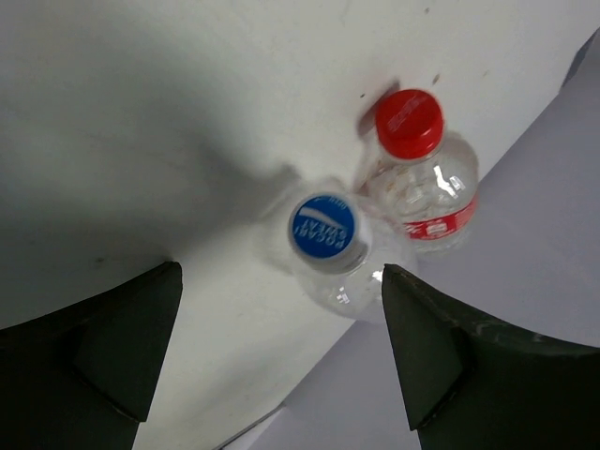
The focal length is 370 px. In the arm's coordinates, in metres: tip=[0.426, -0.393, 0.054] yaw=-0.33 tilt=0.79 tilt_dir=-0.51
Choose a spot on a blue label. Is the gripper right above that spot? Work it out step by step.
Blue label: pixel (323, 225)
Going straight down, the gripper lands at: (233, 226)
Error right in the image ≈ 0.019 m
Error up in the image ≈ 0.018 m
Image right, in the arm's axes = (cos(yaw), sin(yaw)) = (cos(-0.33), sin(-0.33)) = (0.946, -0.324)
Image up, in the arm's axes = (-sin(yaw), cos(yaw)) = (0.324, 0.946)
Move = error right × image right + error up × image up = 0.019 × (0.946, -0.324) + 0.018 × (0.324, 0.946) = (0.024, 0.011) m
Target = tip + move = (0.426, -0.393) + (0.024, 0.011) = (0.450, -0.382) m
Length of the move = √(0.024² + 0.011²) = 0.026 m
Lined up (within 0.02 m)? 0.026 ≥ 0.02, so no
